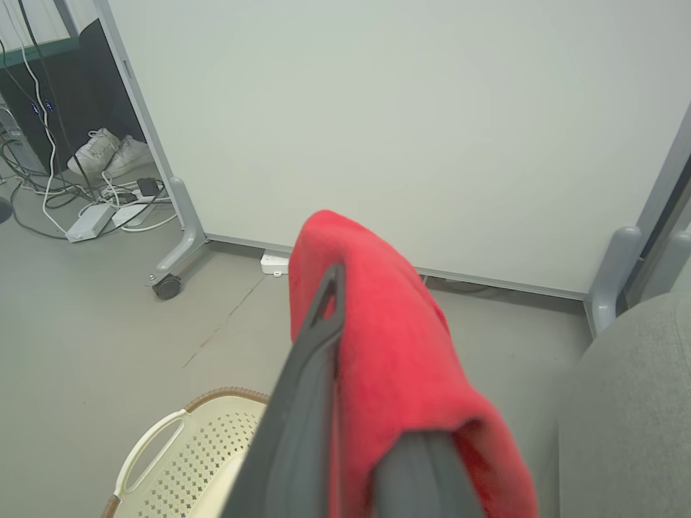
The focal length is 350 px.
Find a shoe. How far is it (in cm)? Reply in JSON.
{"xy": [96, 153], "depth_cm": 136.8}
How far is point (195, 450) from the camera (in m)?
0.49
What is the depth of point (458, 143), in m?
0.58
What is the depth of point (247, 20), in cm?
57.6
